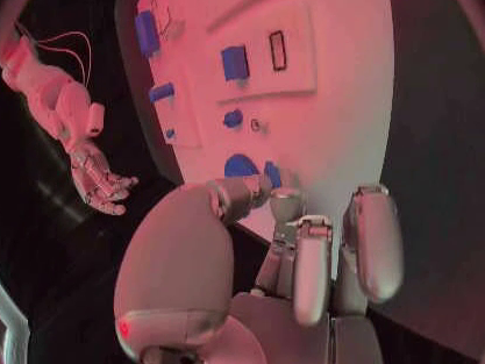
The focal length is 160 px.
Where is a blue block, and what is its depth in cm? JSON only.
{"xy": [234, 58], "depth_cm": 10.5}
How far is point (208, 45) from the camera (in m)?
0.14
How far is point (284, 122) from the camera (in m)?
0.13
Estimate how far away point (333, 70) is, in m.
0.08
